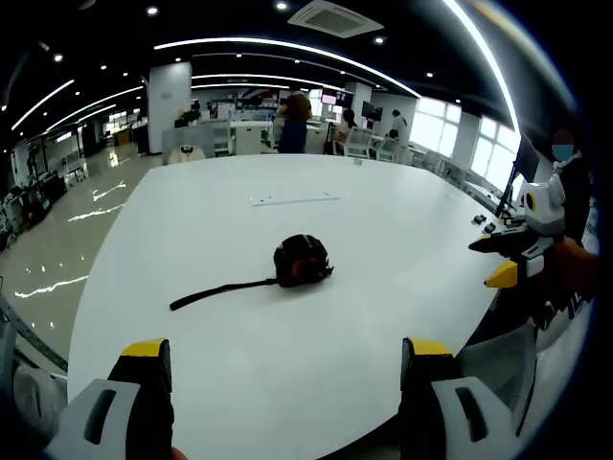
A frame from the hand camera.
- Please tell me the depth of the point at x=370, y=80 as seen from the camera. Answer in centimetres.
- roughly 418.0 centimetres
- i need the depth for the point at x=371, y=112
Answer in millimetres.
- roughly 3296 millimetres
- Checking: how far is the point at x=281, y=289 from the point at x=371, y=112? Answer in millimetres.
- roughly 4313 millimetres
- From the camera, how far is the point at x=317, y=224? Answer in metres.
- roughly 0.514 metres
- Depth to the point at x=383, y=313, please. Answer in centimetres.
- roughly 31.0 centimetres
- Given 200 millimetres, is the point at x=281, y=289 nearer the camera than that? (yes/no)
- no
